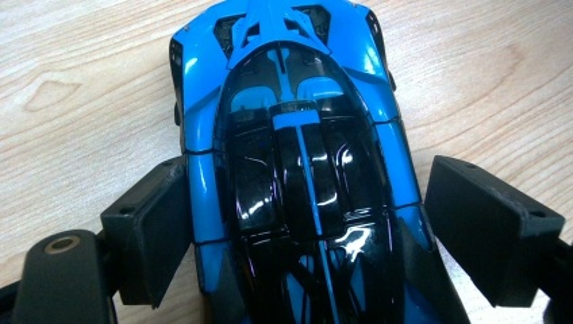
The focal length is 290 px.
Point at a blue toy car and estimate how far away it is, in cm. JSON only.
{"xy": [316, 253], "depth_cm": 7.0}
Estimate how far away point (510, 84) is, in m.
0.11
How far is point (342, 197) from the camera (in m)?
0.07
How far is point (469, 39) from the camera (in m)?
0.12
